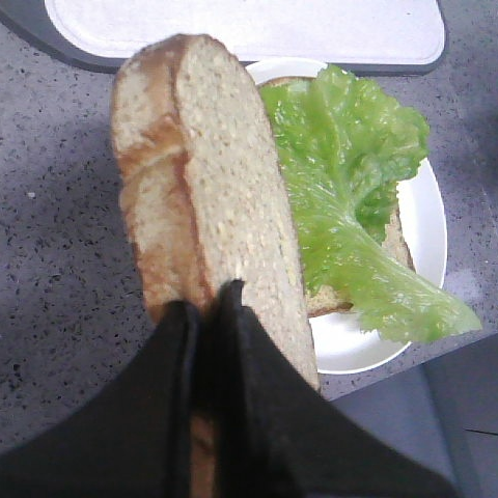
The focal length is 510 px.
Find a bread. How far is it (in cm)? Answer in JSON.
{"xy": [205, 206], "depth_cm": 12.3}
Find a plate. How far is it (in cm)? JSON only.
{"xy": [346, 350], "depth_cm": 28.5}
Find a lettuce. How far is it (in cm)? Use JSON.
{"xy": [349, 142], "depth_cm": 28.1}
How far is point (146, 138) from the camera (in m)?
0.12
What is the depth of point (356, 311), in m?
0.28
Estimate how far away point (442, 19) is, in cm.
40.4
